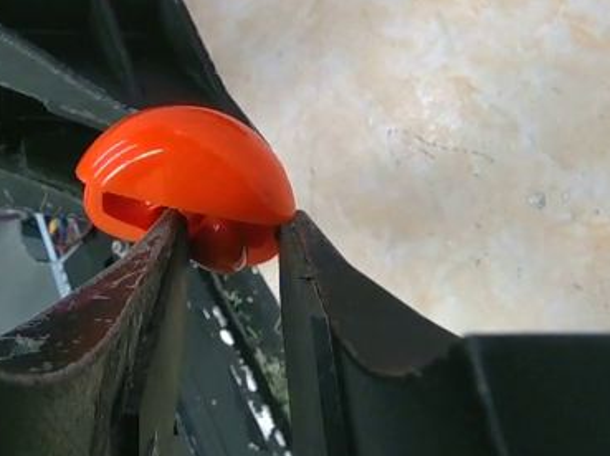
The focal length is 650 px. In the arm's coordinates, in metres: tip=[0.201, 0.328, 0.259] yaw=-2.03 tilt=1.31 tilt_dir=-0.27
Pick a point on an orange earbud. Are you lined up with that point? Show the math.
Orange earbud: pixel (184, 159)
Going straight down, the gripper lands at: (508, 315)
Offset right in the picture ~ 0.006 m (measured in the arm's xy plane; from this camera angle, the point appears left of the landing spot)
Offset up in the picture ~ 0.006 m
Picture right, in the arm's axes = (cos(yaw), sin(yaw)) = (cos(-2.03), sin(-2.03)) = (-0.443, -0.896)
Picture up, in the arm's axes = (-sin(yaw), cos(yaw)) = (0.896, -0.443)
Move = offset right * picture right + offset up * picture up = 0.006 * (-0.443, -0.896) + 0.006 * (0.896, -0.443) = (0.003, -0.008) m
Target = tip + move = (0.201, 0.328) + (0.003, -0.008) = (0.204, 0.320) m
Length of the move = sqrt(0.003**2 + (-0.008)**2) = 0.009 m
Lined up (within 0.02 m)? 0.009 < 0.02, so yes
